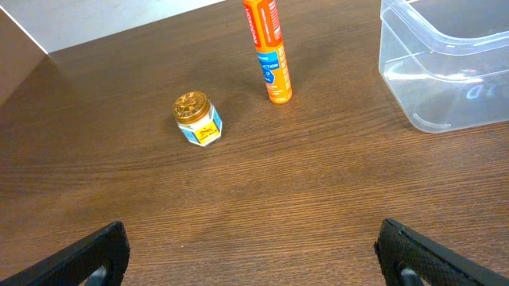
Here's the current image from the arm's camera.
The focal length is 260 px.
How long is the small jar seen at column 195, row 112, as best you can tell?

5.9cm

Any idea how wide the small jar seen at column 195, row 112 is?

4.2cm

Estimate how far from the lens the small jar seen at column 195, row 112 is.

26.1cm

